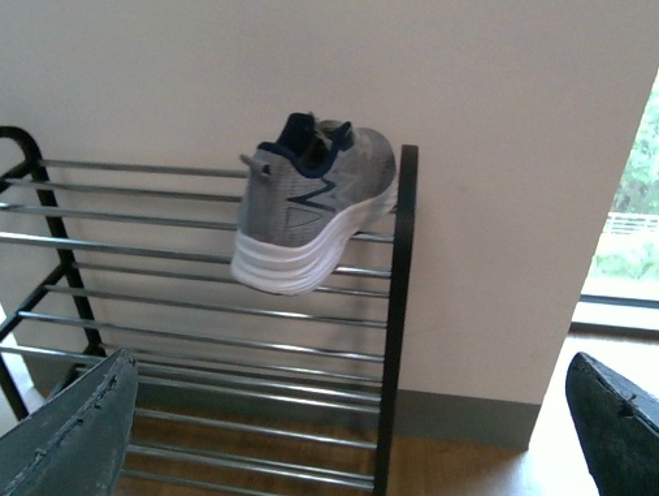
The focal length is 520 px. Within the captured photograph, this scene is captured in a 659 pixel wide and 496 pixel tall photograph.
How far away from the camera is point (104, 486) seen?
0.280 ft

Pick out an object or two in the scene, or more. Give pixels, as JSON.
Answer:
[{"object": "rack", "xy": [207, 323]}]

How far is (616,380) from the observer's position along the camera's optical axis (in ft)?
0.29

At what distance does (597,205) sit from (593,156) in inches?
2.51

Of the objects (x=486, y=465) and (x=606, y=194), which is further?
(x=486, y=465)

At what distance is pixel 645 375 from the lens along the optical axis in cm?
105.5

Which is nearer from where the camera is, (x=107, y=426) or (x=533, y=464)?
(x=107, y=426)

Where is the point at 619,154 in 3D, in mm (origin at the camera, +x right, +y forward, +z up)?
(329, 597, 106)

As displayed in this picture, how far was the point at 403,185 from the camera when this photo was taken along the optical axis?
43.2 centimetres

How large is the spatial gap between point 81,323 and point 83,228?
14.7 cm

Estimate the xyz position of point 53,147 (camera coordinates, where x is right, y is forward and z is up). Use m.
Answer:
(-0.359, 0.658, 0.131)

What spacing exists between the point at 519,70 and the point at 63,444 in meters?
0.58

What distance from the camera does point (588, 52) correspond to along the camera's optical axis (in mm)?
541

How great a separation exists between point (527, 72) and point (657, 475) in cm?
55.0

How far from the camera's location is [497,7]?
1.720ft

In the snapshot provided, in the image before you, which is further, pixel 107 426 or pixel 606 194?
pixel 606 194

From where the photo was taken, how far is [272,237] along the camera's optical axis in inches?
15.22

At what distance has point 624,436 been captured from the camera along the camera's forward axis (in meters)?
0.09
